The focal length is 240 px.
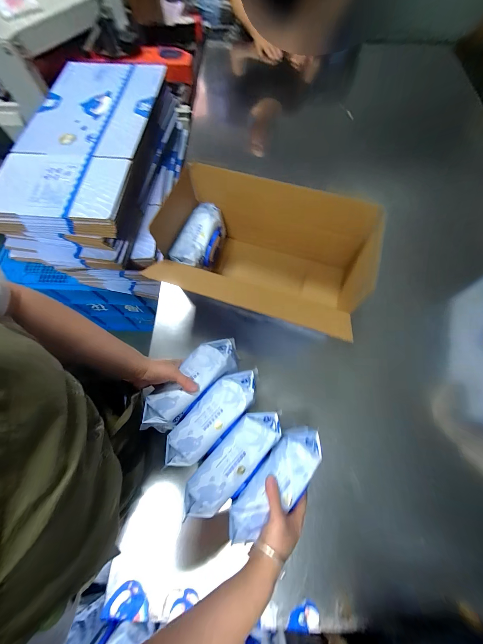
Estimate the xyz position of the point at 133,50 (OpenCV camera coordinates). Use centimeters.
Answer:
(-47.7, -119.3, 104.2)

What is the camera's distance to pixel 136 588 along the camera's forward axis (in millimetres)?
445

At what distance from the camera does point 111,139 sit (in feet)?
2.07

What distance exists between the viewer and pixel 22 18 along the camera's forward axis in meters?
0.91

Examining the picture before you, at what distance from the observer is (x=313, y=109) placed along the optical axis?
1572 millimetres

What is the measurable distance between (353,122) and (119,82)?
147.8 cm

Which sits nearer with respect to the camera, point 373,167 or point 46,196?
point 46,196

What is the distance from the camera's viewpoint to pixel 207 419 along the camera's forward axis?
42.8 centimetres

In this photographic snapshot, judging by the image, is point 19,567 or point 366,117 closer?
point 19,567

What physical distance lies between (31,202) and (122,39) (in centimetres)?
105.4

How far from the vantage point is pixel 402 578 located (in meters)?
0.46

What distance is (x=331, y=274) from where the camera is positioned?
0.65 metres

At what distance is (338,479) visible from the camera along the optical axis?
0.53 m

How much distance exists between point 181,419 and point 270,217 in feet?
1.71

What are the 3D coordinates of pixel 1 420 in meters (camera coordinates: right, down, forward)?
(-0.160, 0.066, 0.164)

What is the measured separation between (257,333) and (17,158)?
0.78 meters

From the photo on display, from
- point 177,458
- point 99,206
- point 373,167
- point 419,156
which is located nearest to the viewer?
point 177,458

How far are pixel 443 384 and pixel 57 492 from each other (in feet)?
3.28

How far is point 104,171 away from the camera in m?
0.59

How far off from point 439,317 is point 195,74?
4.595 ft

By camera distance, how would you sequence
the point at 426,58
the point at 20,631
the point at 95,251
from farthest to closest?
the point at 426,58 → the point at 95,251 → the point at 20,631

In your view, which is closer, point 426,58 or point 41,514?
point 41,514

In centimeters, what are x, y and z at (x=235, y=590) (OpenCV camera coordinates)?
(-0.8, 33.4, 31.0)
